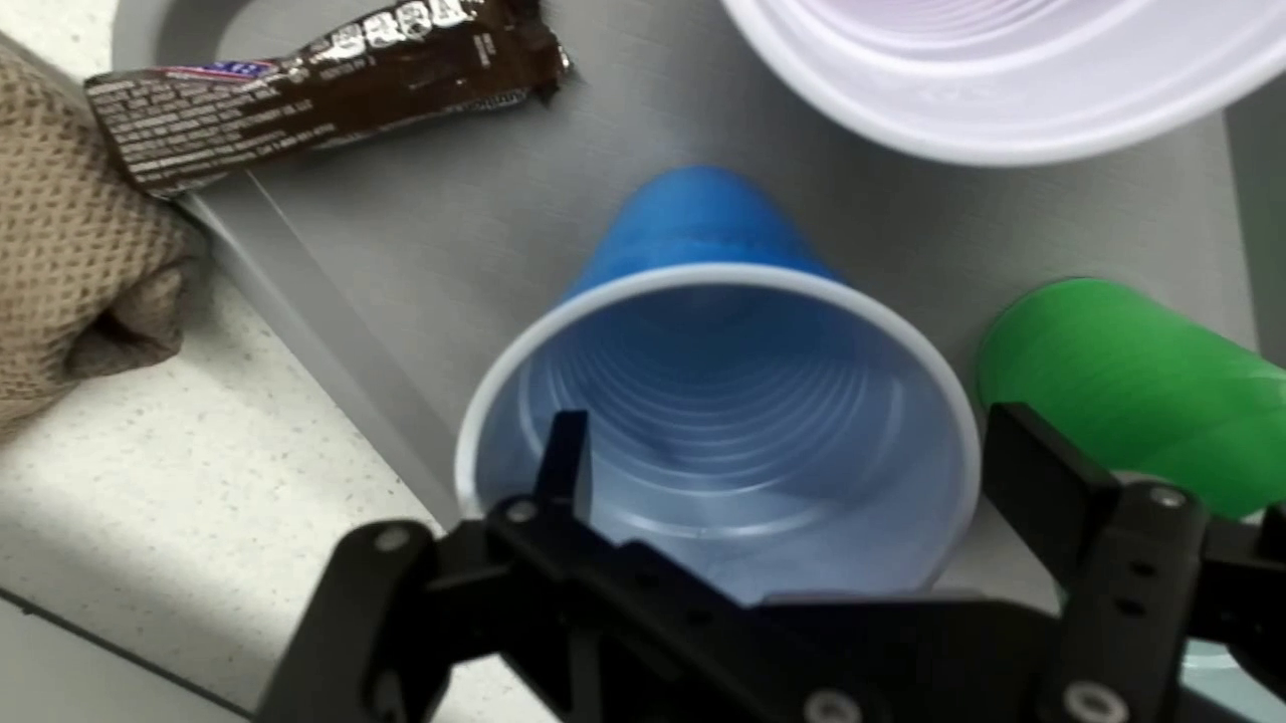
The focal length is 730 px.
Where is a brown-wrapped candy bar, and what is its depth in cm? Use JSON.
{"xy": [430, 58], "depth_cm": 18.7}
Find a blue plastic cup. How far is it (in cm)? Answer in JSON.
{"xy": [725, 493], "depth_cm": 18.0}
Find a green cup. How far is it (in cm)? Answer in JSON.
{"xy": [1153, 393], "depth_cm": 17.0}
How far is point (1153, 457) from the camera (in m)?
0.16
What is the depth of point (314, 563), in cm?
32.2
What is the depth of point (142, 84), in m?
0.18
